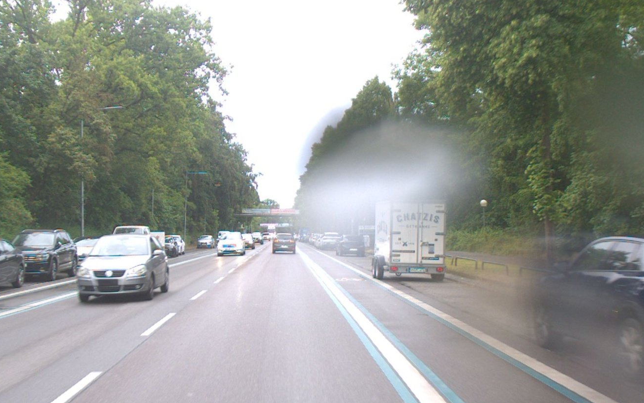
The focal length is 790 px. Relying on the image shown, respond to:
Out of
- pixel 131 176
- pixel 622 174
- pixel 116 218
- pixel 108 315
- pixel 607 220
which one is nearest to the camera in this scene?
pixel 108 315

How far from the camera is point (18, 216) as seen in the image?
3485 centimetres

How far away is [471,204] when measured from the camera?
65.3m

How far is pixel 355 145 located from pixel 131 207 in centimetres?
1616

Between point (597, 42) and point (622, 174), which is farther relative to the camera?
point (622, 174)

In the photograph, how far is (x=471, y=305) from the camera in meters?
17.1

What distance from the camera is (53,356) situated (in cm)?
942

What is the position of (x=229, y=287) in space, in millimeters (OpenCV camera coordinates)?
(-2524, 2211, 21445)

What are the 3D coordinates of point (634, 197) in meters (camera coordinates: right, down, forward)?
(11.73, -0.13, 30.25)

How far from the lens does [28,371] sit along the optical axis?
839cm

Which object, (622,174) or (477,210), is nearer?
(622,174)

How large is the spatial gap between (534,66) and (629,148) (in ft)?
37.7

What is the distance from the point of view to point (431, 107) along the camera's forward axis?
4524 centimetres

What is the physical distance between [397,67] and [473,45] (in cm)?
2375

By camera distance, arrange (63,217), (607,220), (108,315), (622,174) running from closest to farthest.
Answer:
1. (108,315)
2. (607,220)
3. (622,174)
4. (63,217)

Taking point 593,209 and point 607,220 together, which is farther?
point 593,209

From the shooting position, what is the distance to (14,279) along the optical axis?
22.7 metres

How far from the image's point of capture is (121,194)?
52.7 m

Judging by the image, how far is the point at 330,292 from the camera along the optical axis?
20376mm

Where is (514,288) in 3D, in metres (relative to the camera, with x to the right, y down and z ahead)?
(5.14, 2.20, 21.34)

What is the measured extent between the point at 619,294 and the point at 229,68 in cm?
4647

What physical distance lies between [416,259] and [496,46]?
752 centimetres

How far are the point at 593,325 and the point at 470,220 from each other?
56.0 m
